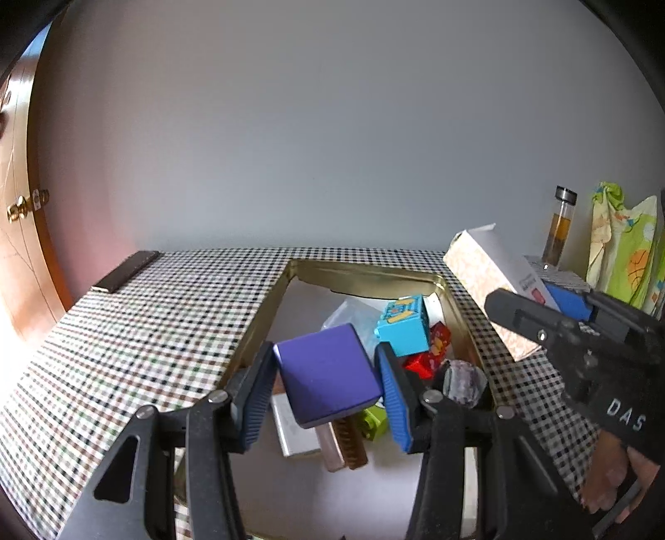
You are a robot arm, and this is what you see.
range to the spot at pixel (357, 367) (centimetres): 10.2
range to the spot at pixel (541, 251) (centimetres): 48.0
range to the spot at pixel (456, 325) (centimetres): 21.7
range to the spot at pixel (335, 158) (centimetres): 39.4
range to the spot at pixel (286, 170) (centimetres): 40.1
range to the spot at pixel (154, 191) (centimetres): 39.7
